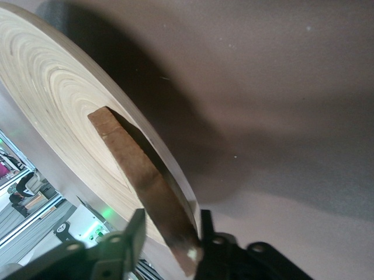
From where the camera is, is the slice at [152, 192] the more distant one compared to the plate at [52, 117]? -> No
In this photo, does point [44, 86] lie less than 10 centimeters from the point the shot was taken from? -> No
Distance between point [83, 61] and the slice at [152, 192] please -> About 85 millimeters
